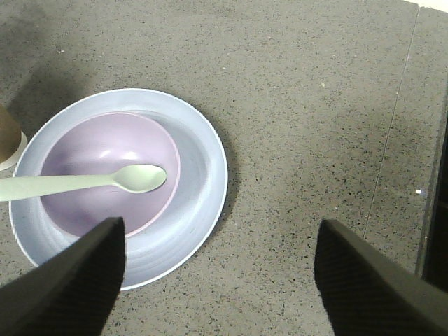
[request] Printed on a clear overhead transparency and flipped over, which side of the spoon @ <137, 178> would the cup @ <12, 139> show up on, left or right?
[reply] right
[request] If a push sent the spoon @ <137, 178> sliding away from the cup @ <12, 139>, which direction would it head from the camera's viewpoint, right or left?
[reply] right
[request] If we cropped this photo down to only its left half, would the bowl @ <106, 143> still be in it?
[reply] yes
